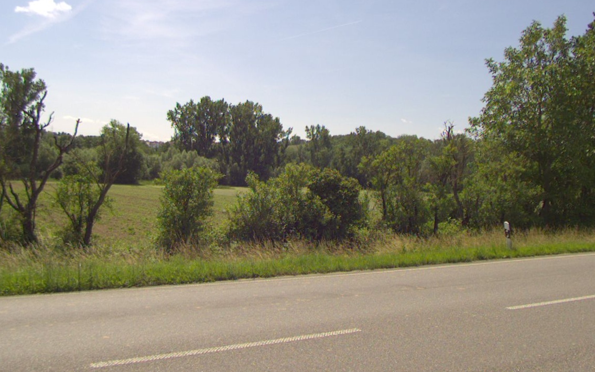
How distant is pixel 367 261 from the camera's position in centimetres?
1217

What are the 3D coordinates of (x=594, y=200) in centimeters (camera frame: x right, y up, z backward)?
(1753, -84, -3197)

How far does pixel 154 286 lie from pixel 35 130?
31.7 feet

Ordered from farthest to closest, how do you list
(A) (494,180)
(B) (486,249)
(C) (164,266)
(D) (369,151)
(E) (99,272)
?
(A) (494,180)
(D) (369,151)
(B) (486,249)
(C) (164,266)
(E) (99,272)

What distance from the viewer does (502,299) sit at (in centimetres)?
823

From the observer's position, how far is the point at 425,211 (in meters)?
25.4

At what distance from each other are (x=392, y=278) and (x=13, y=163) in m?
11.2

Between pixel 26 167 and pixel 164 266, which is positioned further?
pixel 26 167

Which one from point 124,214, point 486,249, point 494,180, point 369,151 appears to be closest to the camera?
point 486,249

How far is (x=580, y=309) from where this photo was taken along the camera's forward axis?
7523 millimetres

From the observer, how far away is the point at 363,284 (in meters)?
9.21

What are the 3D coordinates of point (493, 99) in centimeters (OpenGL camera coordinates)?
(1199, 511, -3303)

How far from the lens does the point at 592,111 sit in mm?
30440

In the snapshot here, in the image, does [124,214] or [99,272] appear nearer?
[99,272]

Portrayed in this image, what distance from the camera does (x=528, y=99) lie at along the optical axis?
30.3 metres

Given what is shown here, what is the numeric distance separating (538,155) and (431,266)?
23.9 m

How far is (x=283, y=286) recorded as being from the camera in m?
8.98

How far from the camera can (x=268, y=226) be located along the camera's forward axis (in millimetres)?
18709

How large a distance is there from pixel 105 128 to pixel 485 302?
12189 mm

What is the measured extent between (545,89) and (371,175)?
13063 mm

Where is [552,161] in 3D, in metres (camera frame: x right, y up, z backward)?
(16.05, 1.46, -34.08)

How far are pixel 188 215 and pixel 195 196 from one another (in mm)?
1032

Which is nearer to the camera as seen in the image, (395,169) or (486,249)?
(486,249)
